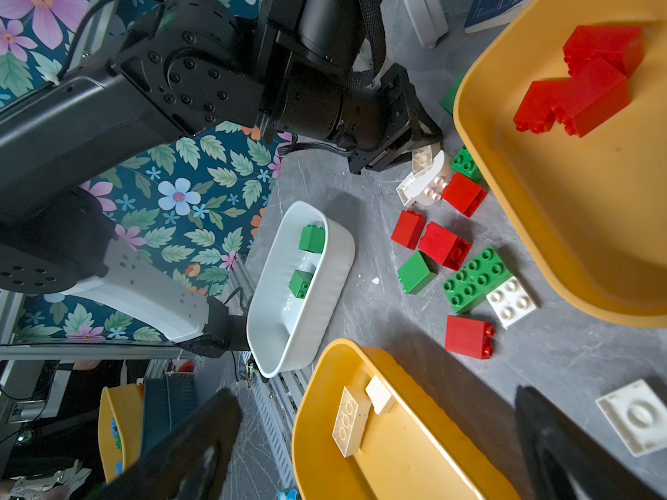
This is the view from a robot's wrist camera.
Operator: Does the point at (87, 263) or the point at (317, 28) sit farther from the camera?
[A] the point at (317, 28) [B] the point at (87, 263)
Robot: B
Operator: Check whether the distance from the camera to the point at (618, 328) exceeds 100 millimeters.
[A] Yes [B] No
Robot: A
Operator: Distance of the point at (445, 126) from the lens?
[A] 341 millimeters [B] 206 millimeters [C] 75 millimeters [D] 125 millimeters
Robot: A
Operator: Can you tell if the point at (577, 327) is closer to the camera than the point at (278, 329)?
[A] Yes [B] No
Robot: A
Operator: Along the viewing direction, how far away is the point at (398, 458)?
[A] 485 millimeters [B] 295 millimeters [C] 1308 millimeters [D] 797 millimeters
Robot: B
